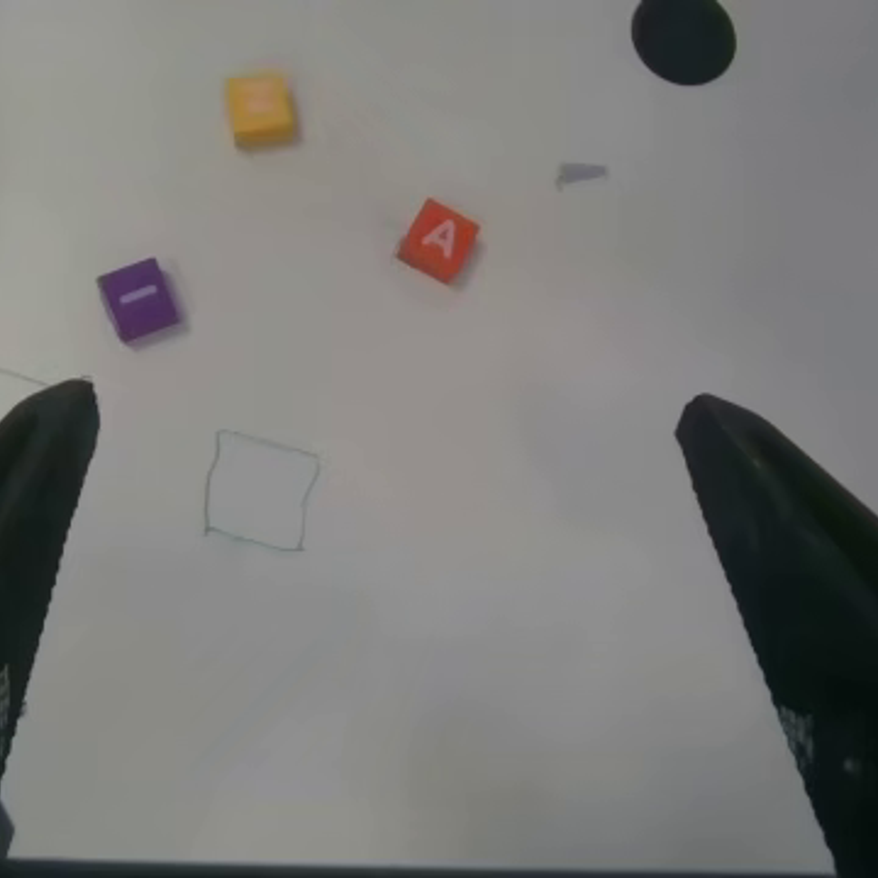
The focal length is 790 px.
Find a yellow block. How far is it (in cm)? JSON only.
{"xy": [259, 96], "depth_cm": 38.6}
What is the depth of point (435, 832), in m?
0.361
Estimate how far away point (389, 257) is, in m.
0.397
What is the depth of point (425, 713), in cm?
36.8
